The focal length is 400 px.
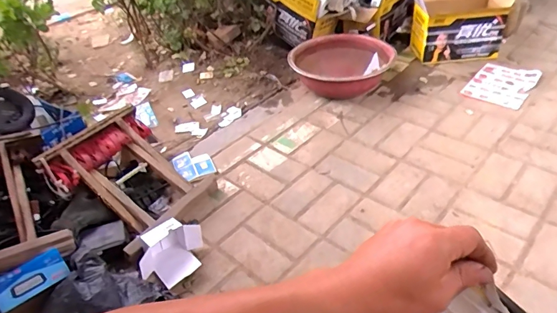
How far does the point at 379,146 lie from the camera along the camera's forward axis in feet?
4.240

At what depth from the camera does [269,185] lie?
120.0 cm

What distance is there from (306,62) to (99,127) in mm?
859

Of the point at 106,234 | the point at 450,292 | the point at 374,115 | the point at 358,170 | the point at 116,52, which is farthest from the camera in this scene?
the point at 116,52

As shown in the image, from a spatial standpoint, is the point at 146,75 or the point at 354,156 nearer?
the point at 354,156

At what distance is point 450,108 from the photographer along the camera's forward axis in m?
1.435

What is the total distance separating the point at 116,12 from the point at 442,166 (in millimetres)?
2014

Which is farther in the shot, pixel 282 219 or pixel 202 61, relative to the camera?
pixel 202 61

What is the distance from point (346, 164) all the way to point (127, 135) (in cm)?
66.6

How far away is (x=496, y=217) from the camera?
103.5cm

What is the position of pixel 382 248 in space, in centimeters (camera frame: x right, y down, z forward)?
(8.1, 7.2, 31.7)

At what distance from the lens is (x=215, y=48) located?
75.20 inches

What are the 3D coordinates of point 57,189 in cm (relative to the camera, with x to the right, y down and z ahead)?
(-57.4, 8.5, 104.9)

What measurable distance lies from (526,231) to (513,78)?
2.530ft

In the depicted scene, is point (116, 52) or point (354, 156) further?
point (116, 52)

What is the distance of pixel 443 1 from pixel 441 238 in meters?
1.664

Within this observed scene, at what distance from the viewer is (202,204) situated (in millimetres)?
1165

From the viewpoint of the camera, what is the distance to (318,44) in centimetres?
169.2

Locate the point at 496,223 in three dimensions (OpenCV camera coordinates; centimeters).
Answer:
(54.9, 16.9, 101.7)

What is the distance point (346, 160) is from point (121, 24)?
6.033ft

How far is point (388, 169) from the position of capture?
121.5 cm

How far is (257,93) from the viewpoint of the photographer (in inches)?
65.35

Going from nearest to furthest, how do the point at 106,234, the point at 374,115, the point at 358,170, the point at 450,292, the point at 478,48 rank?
the point at 450,292, the point at 106,234, the point at 358,170, the point at 374,115, the point at 478,48
